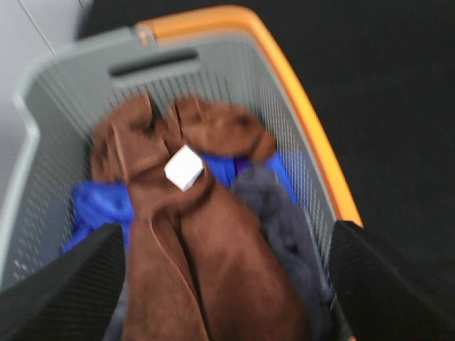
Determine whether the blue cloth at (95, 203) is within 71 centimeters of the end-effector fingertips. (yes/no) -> yes
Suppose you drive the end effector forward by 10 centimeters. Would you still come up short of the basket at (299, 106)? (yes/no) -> yes
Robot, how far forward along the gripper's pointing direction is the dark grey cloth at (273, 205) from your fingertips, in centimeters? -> ~22.6 centimeters
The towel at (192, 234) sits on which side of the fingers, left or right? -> left
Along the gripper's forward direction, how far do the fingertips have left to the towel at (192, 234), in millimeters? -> ~183 millimeters
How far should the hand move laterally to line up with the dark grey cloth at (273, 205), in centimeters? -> right: 5.3 centimeters
